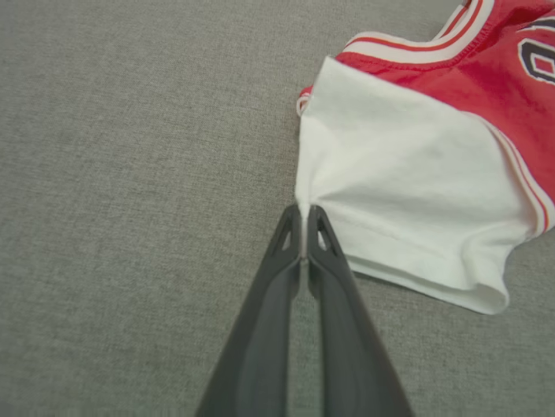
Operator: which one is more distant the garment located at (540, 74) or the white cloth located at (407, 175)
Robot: the garment
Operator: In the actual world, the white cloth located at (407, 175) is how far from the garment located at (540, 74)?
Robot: 12.3 cm
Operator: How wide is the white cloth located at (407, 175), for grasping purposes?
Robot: 8.5 cm
